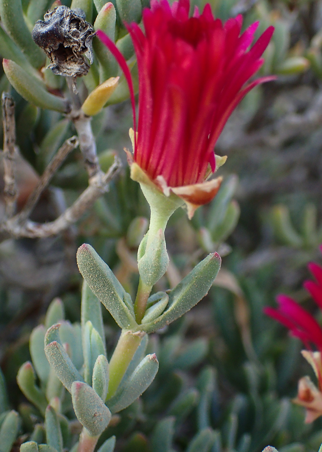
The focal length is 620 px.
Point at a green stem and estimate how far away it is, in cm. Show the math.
Location: (122, 358)
Endpoints: (106, 399), (132, 331)
Apparent size = sqrt((132 - 106)^2 + (399 - 331)^2) = 73 px
Real size: about 1.0 cm
Depth = focal length * real size / apparent size = 620 * 1.0 / 73 = 8.5 cm
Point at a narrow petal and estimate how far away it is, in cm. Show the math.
Location: (124, 69)
Endpoints: (100, 30), (136, 147)
Apparent size = sqrt((136 - 100)^2 + (147 - 30)^2) = 122 px
Real size: about 1.5 cm
Depth = focal length * real size / apparent size = 620 * 1.5 / 122 = 7.6 cm
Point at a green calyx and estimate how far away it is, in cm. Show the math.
Location: (156, 228)
Endpoints: (136, 163), (154, 283)
Apparent size = sqrt((154 - 136)^2 + (283 - 163)^2) = 121 px
Real size: about 1.5 cm
Depth = focal length * real size / apparent size = 620 * 1.5 / 121 = 7.7 cm
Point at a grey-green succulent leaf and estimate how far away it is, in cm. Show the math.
Location: (105, 285)
Endpoints: (80, 247), (132, 328)
Apparent size = sqrt((132 - 80)^2 + (328 - 247)^2) = 96 px
Real size: about 1.3 cm
Depth = focal length * real size / apparent size = 620 * 1.3 / 96 = 8.4 cm
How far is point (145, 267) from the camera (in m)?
0.079
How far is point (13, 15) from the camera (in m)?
0.089
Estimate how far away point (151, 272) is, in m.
0.079
